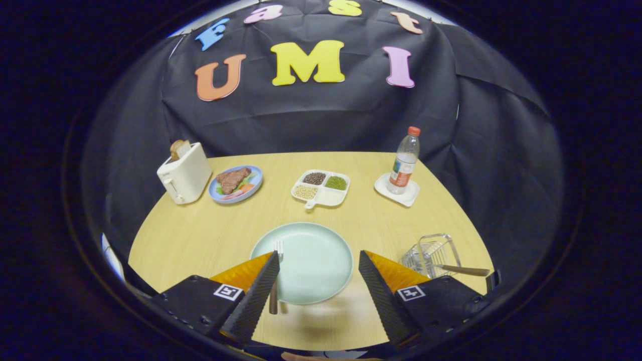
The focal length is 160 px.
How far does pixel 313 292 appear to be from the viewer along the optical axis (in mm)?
227

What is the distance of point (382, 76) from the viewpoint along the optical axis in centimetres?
59.9

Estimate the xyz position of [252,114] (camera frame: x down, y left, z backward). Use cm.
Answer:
(-40.8, 37.0, -68.7)

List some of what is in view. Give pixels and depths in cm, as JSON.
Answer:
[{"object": "table", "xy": [200, 235], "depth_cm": 31.6}]

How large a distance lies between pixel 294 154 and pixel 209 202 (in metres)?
0.46

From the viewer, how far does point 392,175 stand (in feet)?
1.48

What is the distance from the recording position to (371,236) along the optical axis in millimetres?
344

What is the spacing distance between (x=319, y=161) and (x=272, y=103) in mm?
422

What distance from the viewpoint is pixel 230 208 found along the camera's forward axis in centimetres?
41.8

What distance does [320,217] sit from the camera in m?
0.40

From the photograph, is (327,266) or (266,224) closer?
(327,266)

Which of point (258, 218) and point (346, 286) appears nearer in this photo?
point (346, 286)

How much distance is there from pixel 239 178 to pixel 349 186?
1.203ft

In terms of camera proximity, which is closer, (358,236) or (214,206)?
(358,236)

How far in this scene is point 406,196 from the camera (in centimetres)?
45.4

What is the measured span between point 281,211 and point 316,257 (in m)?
0.18

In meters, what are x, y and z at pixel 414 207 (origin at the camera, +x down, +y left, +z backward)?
(0.077, -0.262, -0.424)

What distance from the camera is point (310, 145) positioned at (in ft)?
2.75
